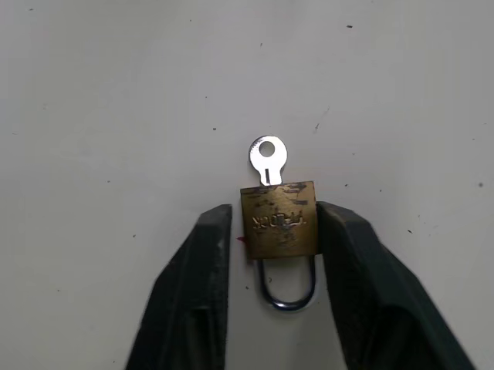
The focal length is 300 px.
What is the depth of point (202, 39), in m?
0.109
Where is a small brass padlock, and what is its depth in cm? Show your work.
Pixel: (279, 211)
Opposite edges: (273, 137), (286, 310)
Apparent size = √((286 - 273)² + (310 - 137)²) = 173 px
True size ≈ 5.8 cm
Distance = focal length × true size / apparent size = 300 × 5.8 / 173 = 10.1 cm
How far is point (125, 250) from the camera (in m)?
0.104
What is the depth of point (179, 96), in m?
0.108
